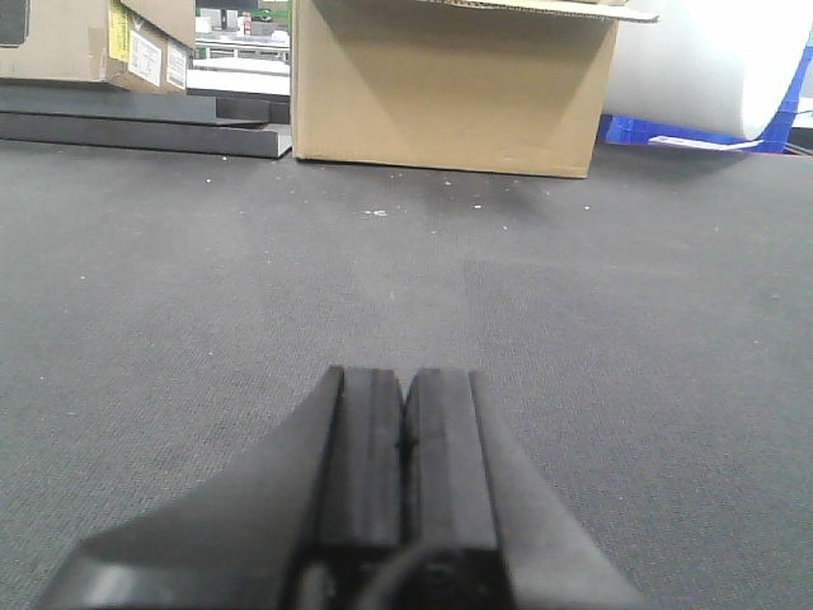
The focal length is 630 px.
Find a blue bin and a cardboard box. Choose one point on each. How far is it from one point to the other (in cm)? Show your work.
Blue bin: at (616, 130), depth ≈ 129.9 cm
Cardboard box: at (487, 85), depth ≈ 88.2 cm
Offset across the image ≈ 33.0 cm
Depth offset = 129.9 − 88.2 = 41.7 cm
Distance = √(offset across the image² + depth offset²) = √(33.0² + 41.7²) = 53.2 cm
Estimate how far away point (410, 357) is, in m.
0.416
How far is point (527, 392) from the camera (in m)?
0.386
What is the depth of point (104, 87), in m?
0.878
